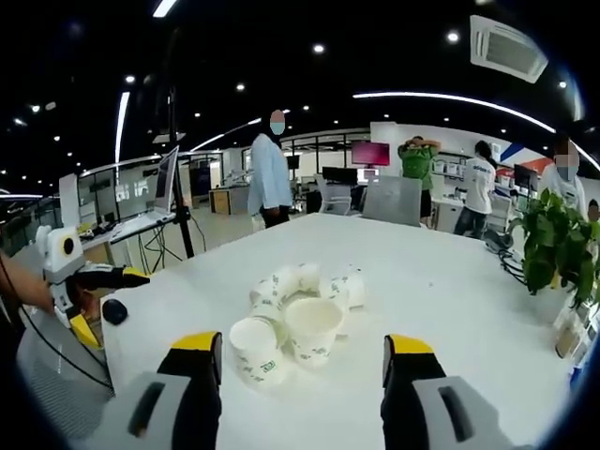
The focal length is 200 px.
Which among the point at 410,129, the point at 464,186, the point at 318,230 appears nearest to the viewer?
the point at 318,230

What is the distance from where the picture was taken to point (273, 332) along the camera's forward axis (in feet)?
0.705

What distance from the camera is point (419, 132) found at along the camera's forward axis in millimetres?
3785

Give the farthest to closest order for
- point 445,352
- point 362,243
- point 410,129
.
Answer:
1. point 410,129
2. point 362,243
3. point 445,352

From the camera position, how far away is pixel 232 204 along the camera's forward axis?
4.761m

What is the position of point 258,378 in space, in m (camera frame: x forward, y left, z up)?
(0.200, 0.054, -0.169)

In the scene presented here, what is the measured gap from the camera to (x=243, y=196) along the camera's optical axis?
4960 mm

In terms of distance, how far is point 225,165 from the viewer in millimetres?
5321

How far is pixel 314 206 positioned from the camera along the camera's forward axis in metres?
4.485

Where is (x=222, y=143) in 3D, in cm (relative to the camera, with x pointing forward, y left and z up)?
(513.4, 240.8, 300.7)

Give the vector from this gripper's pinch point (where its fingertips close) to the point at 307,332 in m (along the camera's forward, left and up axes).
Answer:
(0.086, 0.004, -0.049)

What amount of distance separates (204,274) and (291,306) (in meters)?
0.366

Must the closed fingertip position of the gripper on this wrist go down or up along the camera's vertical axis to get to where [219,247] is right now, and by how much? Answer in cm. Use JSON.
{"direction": "up", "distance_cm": 3.5}

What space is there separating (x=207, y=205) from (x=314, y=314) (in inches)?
243.77

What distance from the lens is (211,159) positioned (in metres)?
5.196

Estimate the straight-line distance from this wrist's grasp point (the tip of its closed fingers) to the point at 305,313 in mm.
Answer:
122

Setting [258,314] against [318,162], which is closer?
[258,314]

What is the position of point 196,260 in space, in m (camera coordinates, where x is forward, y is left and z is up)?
(0.603, 0.358, -0.060)

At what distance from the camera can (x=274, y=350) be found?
8.06 inches

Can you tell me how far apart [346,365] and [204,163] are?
636.9cm

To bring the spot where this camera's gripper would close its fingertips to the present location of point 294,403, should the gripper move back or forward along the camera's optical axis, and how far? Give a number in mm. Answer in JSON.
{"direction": "forward", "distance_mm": 59}

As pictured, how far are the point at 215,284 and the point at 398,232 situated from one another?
2.516 ft

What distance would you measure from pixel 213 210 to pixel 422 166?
16.840ft

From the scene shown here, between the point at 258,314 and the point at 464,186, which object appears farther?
the point at 464,186

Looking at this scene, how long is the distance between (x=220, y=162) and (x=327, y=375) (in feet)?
19.839

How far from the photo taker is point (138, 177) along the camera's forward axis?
158.66 inches

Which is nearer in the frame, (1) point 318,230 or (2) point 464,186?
(1) point 318,230
